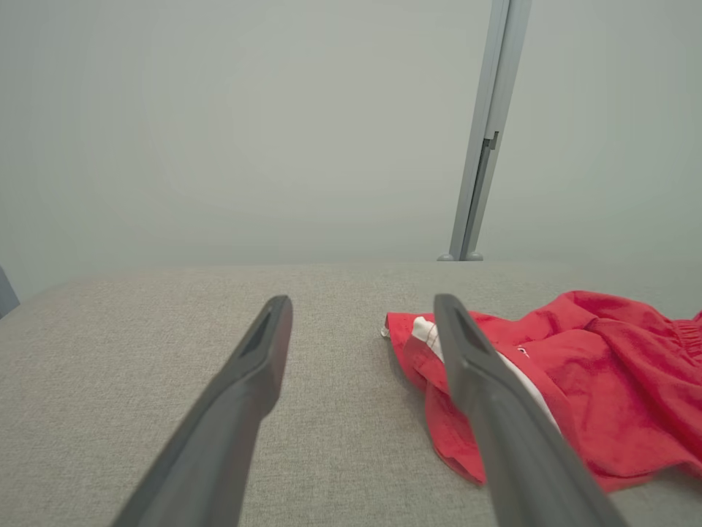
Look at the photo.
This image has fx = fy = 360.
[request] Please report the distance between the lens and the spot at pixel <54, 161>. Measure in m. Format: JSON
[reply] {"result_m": 0.651}
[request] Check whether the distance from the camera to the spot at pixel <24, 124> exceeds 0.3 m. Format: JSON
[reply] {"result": true}
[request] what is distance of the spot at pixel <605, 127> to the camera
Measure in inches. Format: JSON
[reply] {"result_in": 27.3}
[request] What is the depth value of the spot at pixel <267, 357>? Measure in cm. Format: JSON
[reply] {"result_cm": 8.2}
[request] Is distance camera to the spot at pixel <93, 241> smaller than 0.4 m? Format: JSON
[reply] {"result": false}
